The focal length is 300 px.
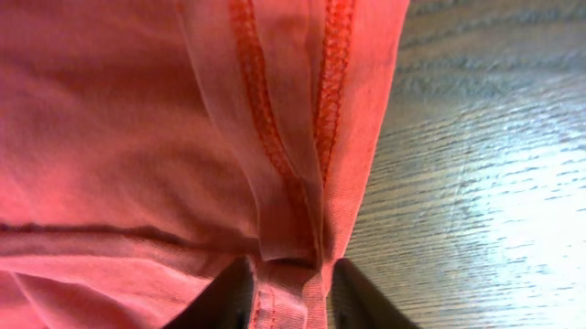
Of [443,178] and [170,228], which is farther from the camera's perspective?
[170,228]

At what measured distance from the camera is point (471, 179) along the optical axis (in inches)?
3.38

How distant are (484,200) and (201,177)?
0.090m

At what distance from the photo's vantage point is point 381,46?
76 millimetres

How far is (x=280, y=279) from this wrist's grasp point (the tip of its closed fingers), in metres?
0.011

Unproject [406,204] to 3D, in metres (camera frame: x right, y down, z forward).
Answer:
(0.037, 0.013, 0.093)

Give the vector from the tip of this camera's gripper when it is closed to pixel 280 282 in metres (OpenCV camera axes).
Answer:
(-0.003, 0.007, 0.009)

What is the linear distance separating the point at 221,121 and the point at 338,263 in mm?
56

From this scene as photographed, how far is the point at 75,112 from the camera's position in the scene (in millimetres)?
101

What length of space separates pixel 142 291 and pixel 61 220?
0.045 meters

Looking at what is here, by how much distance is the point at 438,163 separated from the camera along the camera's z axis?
3.39 inches

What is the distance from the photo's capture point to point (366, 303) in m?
0.063

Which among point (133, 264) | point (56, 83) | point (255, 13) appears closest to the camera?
point (255, 13)

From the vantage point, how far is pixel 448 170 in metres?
0.086

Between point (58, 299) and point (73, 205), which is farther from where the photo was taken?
point (58, 299)

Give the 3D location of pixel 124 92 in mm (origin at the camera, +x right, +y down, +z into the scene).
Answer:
(-53, -23, 95)

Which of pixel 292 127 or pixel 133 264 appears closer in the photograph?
pixel 292 127

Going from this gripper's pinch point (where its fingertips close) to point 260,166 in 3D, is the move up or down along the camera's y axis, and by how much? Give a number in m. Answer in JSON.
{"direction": "up", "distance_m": 0.034}

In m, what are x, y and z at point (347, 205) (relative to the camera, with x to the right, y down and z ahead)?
(0.018, 0.013, 0.095)

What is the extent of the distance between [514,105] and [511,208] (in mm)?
31

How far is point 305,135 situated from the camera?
8.8 cm

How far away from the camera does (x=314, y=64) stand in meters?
0.081

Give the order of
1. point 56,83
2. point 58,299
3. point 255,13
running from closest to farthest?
1. point 255,13
2. point 56,83
3. point 58,299

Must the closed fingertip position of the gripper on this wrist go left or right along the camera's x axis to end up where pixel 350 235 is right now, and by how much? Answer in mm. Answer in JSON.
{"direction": "right", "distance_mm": 20}

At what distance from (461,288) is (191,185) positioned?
0.326 feet

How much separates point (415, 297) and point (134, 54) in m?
0.125

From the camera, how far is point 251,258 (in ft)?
0.357
